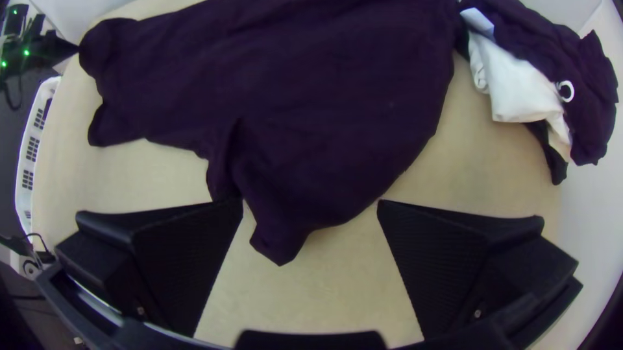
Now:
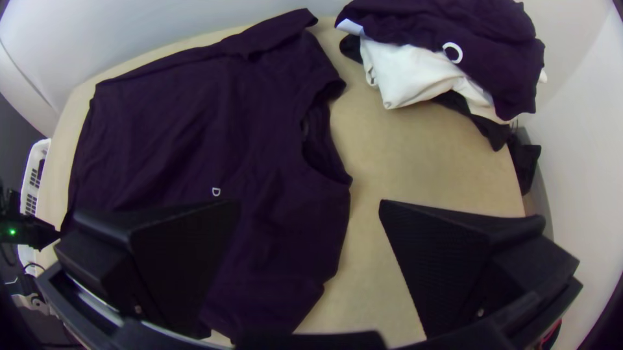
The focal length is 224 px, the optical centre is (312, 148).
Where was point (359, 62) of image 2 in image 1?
[464, 56]
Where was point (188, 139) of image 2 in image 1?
[252, 100]
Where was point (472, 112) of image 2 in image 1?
[550, 144]
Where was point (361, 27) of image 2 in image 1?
[492, 25]
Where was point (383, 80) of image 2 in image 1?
[499, 90]
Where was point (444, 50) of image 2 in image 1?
[560, 85]
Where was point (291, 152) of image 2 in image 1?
[400, 148]
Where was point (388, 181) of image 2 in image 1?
[480, 198]
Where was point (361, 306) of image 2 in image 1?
hidden
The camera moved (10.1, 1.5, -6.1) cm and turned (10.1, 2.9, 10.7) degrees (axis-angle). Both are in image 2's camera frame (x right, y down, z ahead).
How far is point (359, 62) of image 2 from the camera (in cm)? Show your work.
Match in image 1: (464, 56)
Lens distortion: too large to triangulate
Estimated depth ≈ 34.4 cm
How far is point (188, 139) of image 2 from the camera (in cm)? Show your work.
Match in image 1: (252, 100)
Lens distortion: too large to triangulate
Estimated depth ≈ 29.1 cm
